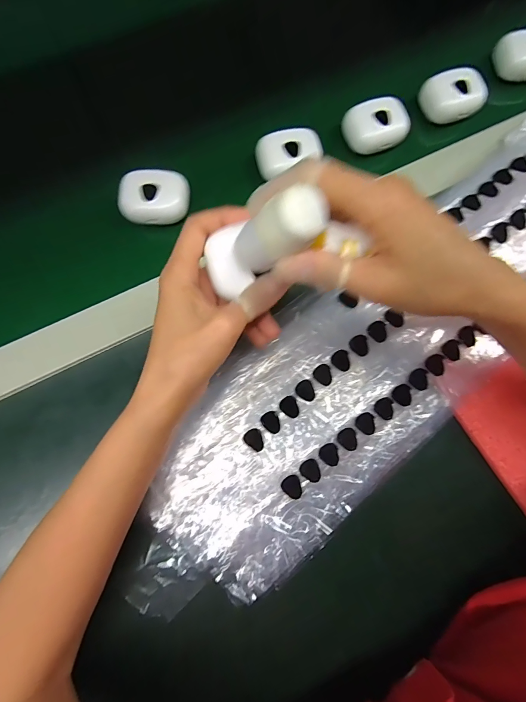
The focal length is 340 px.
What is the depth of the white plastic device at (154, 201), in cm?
30.8
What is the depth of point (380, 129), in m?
0.321
